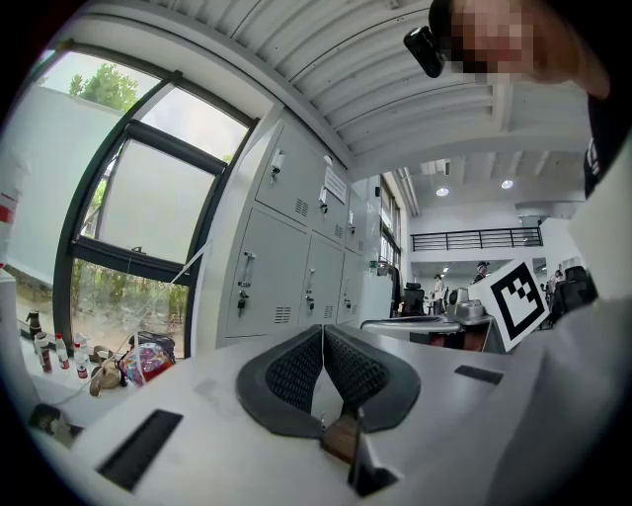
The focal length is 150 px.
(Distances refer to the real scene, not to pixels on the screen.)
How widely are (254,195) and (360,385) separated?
0.538 m

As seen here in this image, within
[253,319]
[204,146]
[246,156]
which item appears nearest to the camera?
[253,319]

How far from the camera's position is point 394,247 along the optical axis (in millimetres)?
4777

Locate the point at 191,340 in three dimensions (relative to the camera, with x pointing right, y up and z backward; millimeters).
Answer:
(-820, -568, -705)

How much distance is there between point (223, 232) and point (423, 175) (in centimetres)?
634.2

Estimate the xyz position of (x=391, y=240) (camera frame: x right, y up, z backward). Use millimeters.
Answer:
(2315, 377, -4425)

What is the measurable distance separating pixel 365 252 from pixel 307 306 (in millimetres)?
682

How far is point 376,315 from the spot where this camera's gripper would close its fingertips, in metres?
1.210

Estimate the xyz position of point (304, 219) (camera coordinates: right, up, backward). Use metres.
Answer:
(-0.059, 0.143, -0.641)

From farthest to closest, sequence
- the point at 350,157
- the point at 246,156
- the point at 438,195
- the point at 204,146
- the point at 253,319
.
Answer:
the point at 438,195 → the point at 350,157 → the point at 204,146 → the point at 246,156 → the point at 253,319

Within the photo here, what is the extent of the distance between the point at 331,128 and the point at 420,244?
6.095 metres

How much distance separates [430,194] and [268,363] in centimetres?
746.2

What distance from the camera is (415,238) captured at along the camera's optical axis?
19.212 ft

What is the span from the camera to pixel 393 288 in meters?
2.501

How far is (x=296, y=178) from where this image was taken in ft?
2.001

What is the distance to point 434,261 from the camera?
523.7 cm

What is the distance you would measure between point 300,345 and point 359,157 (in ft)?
7.493

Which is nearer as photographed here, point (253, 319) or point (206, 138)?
point (253, 319)

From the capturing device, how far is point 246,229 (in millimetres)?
444

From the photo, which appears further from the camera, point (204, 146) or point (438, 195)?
point (438, 195)

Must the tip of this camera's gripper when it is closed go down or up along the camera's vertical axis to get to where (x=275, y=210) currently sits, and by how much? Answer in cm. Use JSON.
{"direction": "up", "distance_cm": 20.7}

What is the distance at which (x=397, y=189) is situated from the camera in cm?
485.6

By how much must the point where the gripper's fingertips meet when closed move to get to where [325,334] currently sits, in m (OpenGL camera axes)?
(-0.003, -0.005, 0.011)

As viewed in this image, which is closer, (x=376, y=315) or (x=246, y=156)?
(x=246, y=156)

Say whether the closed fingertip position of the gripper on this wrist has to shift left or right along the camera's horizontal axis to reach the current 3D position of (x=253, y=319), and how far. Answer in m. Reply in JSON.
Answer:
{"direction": "left", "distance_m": 0.221}

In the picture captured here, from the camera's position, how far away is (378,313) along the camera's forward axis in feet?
3.758

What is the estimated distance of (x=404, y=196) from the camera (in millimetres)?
5319
